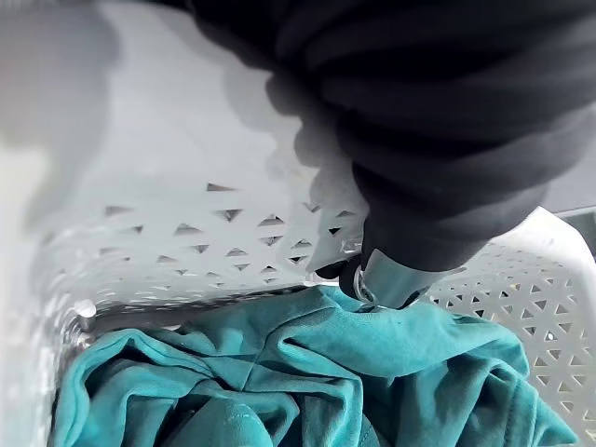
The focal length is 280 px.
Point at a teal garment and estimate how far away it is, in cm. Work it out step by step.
Pixel: (311, 367)
Endpoints: (71, 367), (527, 367)
Apparent size = 527 - 71 = 456 px
Real size ≈ 20.5 cm
Distance from the camera = focal length · real size / apparent size = 280 · 20.5 / 456 = 12.6 cm
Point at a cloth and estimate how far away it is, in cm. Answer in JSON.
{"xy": [460, 98], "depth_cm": 4.3}
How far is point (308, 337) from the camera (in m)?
0.12
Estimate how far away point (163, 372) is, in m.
0.12
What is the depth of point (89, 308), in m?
0.10
